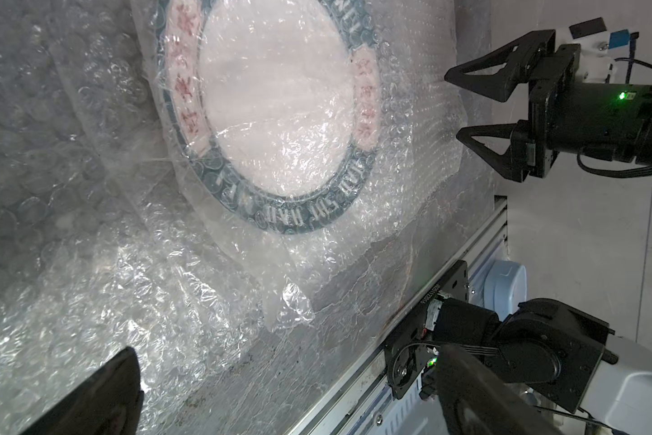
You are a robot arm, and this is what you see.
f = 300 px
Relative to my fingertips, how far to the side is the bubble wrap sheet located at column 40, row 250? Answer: Left by 105 mm.
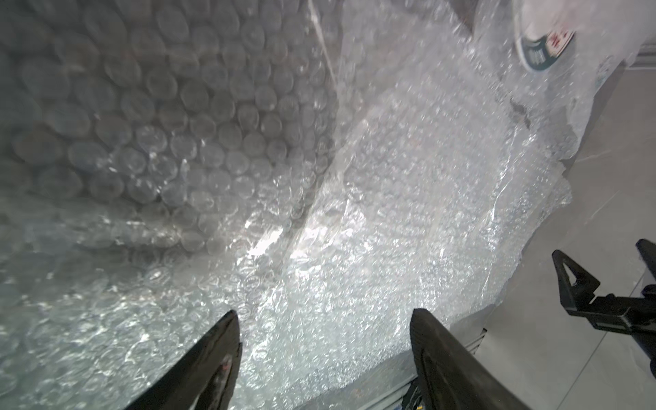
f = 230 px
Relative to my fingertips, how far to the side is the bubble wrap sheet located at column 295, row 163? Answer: Left by 16 mm.
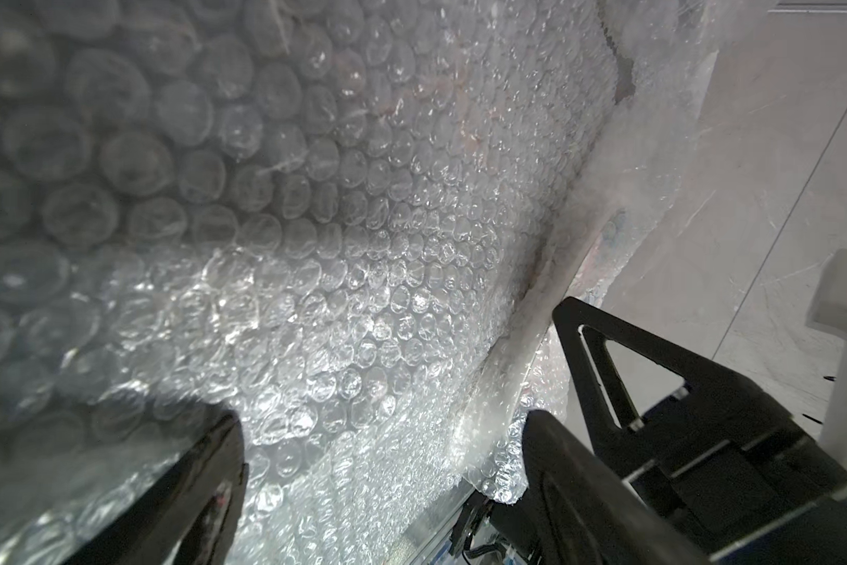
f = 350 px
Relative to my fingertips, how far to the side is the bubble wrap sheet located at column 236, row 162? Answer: Left by 28 mm.
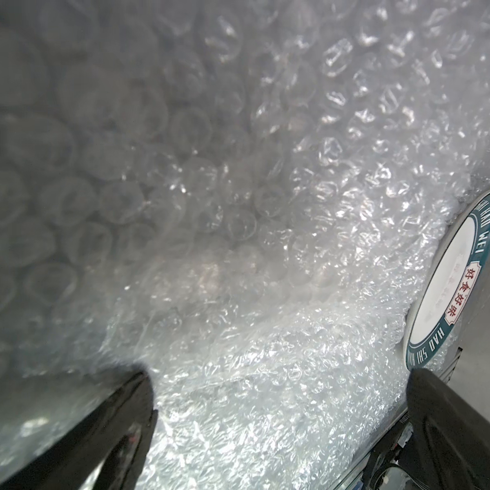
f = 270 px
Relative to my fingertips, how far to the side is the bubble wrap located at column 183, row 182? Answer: Left by 27 mm.
